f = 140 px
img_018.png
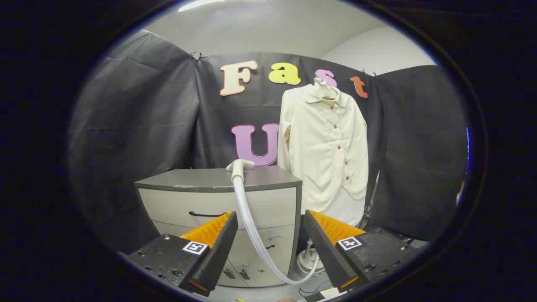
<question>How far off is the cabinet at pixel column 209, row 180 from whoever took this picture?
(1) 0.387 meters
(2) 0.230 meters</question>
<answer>(1) 0.387 meters</answer>
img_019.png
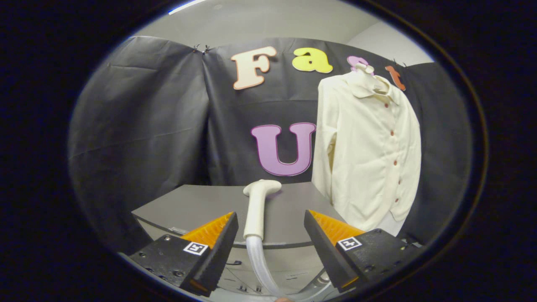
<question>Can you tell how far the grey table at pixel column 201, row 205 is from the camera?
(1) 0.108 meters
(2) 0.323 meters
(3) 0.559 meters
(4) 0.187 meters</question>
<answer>(2) 0.323 meters</answer>
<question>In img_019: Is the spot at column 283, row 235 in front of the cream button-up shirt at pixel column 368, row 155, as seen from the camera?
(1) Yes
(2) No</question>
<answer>(1) Yes</answer>
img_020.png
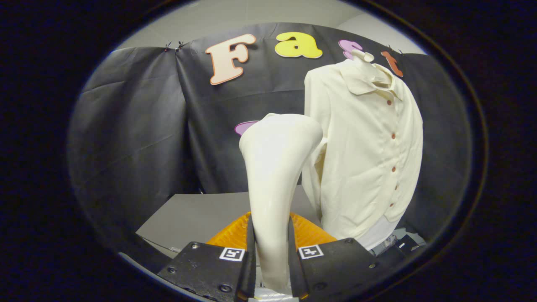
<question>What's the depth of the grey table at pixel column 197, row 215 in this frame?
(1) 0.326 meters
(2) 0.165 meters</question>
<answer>(1) 0.326 meters</answer>
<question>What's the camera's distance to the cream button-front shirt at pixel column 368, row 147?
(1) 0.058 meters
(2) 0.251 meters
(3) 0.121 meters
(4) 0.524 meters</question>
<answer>(2) 0.251 meters</answer>
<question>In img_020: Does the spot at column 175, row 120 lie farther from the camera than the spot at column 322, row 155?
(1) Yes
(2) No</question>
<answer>(1) Yes</answer>
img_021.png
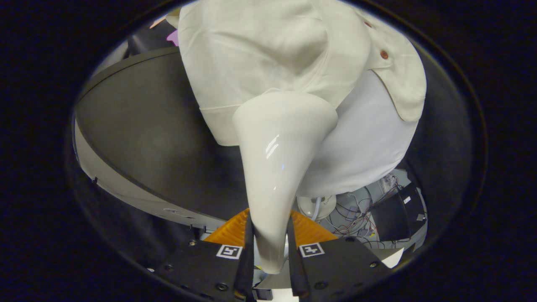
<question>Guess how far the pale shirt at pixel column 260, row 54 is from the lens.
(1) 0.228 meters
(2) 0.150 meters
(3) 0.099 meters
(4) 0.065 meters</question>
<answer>(3) 0.099 meters</answer>
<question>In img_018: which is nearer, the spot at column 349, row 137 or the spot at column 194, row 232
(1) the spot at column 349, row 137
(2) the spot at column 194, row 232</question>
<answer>(2) the spot at column 194, row 232</answer>
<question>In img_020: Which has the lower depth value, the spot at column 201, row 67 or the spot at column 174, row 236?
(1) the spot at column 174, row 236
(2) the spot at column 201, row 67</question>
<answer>(1) the spot at column 174, row 236</answer>
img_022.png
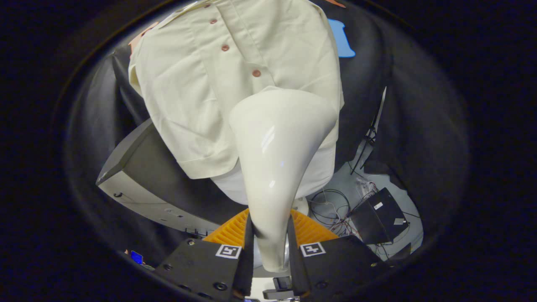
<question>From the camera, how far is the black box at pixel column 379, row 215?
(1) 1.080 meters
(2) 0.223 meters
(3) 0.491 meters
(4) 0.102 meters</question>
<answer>(3) 0.491 meters</answer>
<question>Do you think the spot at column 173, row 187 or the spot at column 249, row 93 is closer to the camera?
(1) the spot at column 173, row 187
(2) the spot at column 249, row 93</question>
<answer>(2) the spot at column 249, row 93</answer>
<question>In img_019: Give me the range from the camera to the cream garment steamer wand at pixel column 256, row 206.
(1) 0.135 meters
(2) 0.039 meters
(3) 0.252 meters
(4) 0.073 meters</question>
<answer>(3) 0.252 meters</answer>
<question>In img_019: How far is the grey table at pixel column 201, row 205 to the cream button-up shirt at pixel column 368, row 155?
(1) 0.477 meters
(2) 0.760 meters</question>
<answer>(1) 0.477 meters</answer>
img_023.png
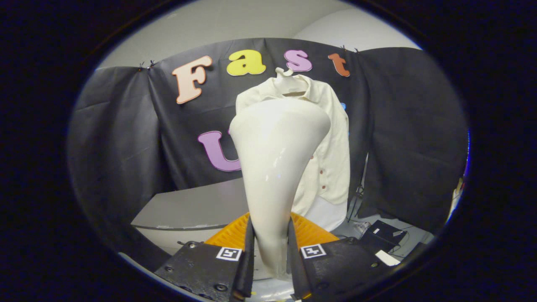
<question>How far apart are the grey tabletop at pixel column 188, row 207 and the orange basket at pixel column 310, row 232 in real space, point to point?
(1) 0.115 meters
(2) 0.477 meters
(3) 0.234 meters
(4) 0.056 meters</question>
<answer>(2) 0.477 meters</answer>
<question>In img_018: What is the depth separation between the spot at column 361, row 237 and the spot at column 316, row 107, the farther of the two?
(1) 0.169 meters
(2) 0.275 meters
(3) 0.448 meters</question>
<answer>(3) 0.448 meters</answer>
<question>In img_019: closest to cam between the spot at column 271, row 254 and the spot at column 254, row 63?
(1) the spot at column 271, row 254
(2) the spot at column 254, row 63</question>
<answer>(1) the spot at column 271, row 254</answer>
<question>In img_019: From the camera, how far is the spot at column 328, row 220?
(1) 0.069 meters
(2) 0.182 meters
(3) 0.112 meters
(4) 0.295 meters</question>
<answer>(3) 0.112 meters</answer>
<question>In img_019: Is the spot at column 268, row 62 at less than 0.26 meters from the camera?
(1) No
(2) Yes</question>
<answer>(1) No</answer>
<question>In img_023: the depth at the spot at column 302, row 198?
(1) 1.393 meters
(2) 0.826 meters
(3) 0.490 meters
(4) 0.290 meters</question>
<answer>(3) 0.490 meters</answer>
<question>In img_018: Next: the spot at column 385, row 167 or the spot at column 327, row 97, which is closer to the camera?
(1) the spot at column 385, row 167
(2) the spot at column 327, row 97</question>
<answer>(2) the spot at column 327, row 97</answer>
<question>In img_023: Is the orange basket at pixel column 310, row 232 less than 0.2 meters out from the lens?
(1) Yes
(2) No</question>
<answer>(1) Yes</answer>
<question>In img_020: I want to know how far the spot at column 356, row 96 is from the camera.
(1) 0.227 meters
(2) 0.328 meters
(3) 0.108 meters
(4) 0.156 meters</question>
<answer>(1) 0.227 meters</answer>
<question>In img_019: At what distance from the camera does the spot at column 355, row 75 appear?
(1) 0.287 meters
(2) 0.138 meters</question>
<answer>(1) 0.287 meters</answer>
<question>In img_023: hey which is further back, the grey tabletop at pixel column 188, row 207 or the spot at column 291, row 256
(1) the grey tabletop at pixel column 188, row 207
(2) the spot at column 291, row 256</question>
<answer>(1) the grey tabletop at pixel column 188, row 207</answer>
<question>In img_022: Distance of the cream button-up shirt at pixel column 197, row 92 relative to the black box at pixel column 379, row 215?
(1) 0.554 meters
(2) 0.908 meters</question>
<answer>(2) 0.908 meters</answer>
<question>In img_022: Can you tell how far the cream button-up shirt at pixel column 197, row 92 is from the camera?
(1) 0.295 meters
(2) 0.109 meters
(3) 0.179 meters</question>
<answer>(3) 0.179 meters</answer>
